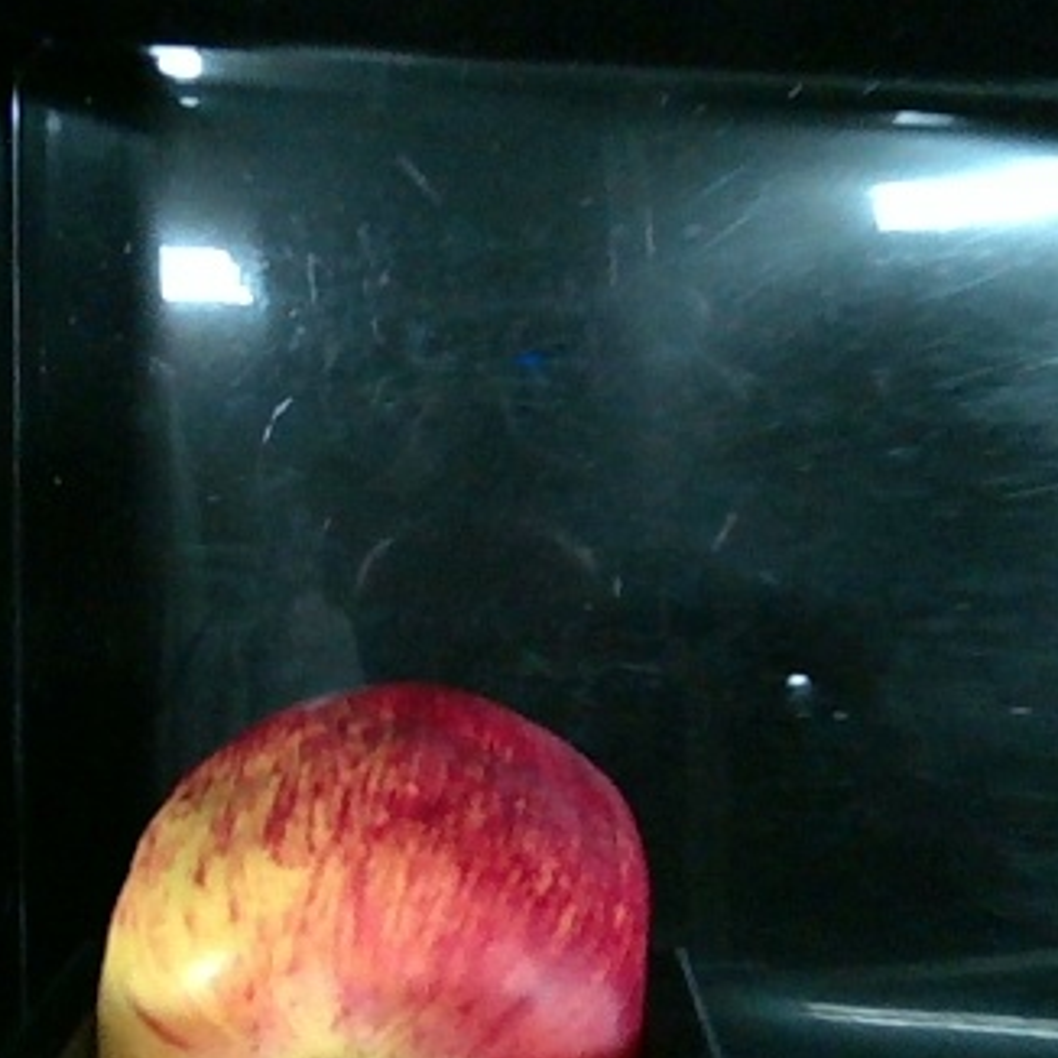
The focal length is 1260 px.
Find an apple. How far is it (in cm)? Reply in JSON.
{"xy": [378, 1014], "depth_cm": 12.5}
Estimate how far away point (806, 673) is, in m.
0.233
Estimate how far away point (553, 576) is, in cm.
23.4
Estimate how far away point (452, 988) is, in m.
0.125
